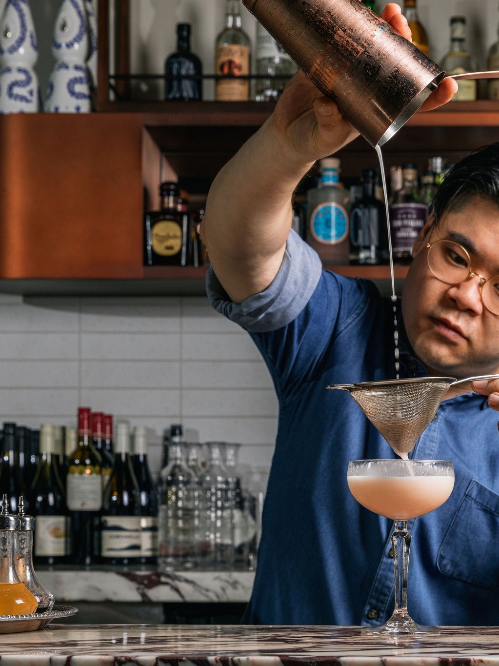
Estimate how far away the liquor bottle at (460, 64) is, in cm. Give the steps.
Endpoints: (452, 17), (465, 100)
Actual size ≈ 25.4 cm
Size in the image = sqrt((465 - 452)^2 + (100 - 17)^2) = 84 px
Focal length ≈ 1000 px
Depth = focal length * actual size / size in the image = 1000 * 25.4 / 84 = 302.4 cm
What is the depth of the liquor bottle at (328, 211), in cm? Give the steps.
Endpoints: (328, 157), (327, 264)
Actual size ≈ 30.4 cm
Size in the image = sqrt((328 - 327)^2 + (264 - 157)^2) = 107 px
Depth = focal length * actual size / size in the image = 1000 * 30.4 / 107 = 284.1 cm
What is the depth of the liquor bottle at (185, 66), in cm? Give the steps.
Endpoints: (183, 22), (183, 100)
Actual size ≈ 23.3 cm
Size in the image = 100 - 22 = 78 px
Depth = focal length * actual size / size in the image = 1000 * 23.3 / 78 = 298.7 cm
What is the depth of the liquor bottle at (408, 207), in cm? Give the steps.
Endpoints: (408, 163), (408, 262)
Actual size ≈ 27.7 cm
Size in the image = 262 - 163 = 99 px
Depth = focal length * actual size / size in the image = 1000 * 27.7 / 99 = 279.8 cm
